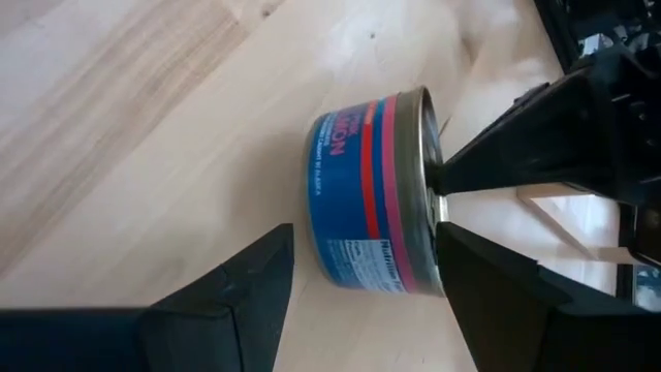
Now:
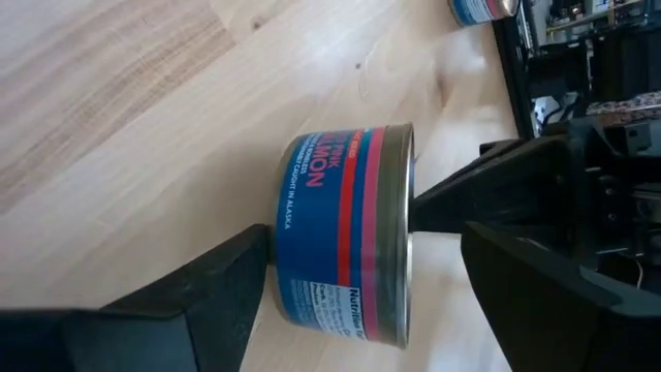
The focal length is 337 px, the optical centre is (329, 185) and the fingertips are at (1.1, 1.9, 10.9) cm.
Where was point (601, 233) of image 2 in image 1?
[642, 161]
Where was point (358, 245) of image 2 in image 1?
[382, 202]
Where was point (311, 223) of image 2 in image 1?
[338, 188]
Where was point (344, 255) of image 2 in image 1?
[371, 212]
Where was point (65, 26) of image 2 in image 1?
[106, 43]
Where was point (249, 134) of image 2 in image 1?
[273, 114]
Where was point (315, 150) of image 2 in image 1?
[335, 123]
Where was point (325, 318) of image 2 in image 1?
[364, 274]
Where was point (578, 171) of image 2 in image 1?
[604, 102]
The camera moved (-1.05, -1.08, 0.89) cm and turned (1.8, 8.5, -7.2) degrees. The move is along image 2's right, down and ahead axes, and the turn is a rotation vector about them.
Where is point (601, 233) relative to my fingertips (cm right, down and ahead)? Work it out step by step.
Same point in image 1: (642, 161)
Lens distortion: small
Without the rotation = (642, 161) rotated by (-1.8, -8.5, 7.2) degrees = (560, 206)
Disparity in x = 560 - 601 = -41 px
Pixels from centre = 560 - 329 = 231 px
Depth = (focal length * move right - pixels from centre * move ahead) / disparity = (337 * (-1.05) - 231 * 0.89) / (-41) = (-353.85 - 205.59) / (-41) = -559.44 / (-41) = 13.6 cm
Right of the camera ≈ 11.1 cm
Down from the camera ≈ 1.9 cm
Offset = (right, down, depth) - fingertips = (11.1, 1.9, 13.6) - (1.1, 1.9, 10.9) = (10.0, 0.0, 2.7) cm
Between the fingers? no
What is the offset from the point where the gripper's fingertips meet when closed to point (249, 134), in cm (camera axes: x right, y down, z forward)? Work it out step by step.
Same point in image 1: (273, 114)
Lens distortion: small
Without the rotation = (273, 114) rotated by (-1.8, -8.5, 7.2) degrees = (230, 113)
Disparity in y = 113 - 134 = -21 px
Pixels from centre = 113 - 185 = -72 px
Depth = (focal length * move down - pixels from centre * move ahead) / disparity = (337 * (-1.08) - (-72) * 0.89) / (-21) = (-363.96 - (-64.08)) / (-21) = -299.88 / (-21) = 14.3 cm
Right of the camera = (x - centre x) * depth / focal length = (249 - 329) * 14.3 / 337 = -3.4 cm
Down from the camera = (y - centre y) * depth / focal length = (134 - 185) * 14.3 / 337 = -2.2 cm
Offset = (right, down, depth) - fingertips = (-3.4, -2.2, 14.3) - (1.1, 1.9, 10.9) = (-4.5, -4.1, 3.4) cm
Between the fingers? no
